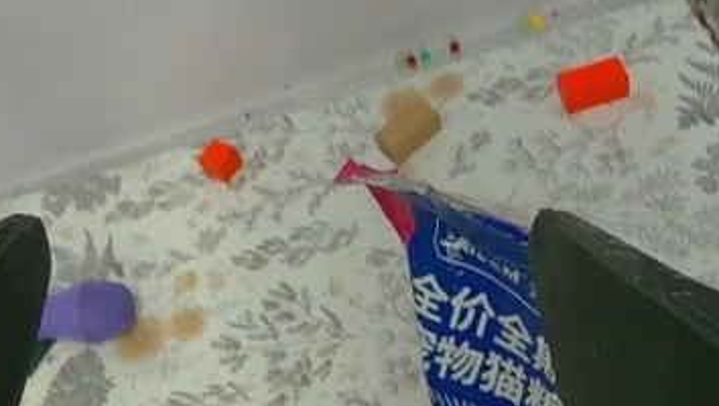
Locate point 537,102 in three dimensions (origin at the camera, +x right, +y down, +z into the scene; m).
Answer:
(0.144, -0.084, 0.729)

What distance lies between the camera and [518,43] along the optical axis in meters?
0.765

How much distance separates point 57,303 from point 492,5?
0.443 m

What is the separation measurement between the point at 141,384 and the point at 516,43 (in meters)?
0.421

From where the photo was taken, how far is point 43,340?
0.712 m

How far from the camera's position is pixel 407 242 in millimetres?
403

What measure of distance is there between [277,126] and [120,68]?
0.481ft

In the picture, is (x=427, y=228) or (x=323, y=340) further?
(x=323, y=340)

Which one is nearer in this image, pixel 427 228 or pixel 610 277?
pixel 610 277

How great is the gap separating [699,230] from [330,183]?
28.1cm

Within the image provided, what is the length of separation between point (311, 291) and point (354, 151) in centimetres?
13.2

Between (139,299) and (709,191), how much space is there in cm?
44.3

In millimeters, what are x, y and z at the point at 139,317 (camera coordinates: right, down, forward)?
(-178, 91, 705)

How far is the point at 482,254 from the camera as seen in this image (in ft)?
1.239

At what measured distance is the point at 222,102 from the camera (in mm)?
799

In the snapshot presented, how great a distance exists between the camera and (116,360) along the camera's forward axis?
2.259 feet

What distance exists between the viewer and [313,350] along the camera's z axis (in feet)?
2.150

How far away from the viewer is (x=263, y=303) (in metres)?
0.686

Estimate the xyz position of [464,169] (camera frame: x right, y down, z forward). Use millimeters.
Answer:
(82, -28, 711)

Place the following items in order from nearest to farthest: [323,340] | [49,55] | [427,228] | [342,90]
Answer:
[427,228], [323,340], [49,55], [342,90]

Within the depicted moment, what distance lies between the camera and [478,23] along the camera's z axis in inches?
30.97

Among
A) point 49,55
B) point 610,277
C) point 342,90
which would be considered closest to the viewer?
point 610,277
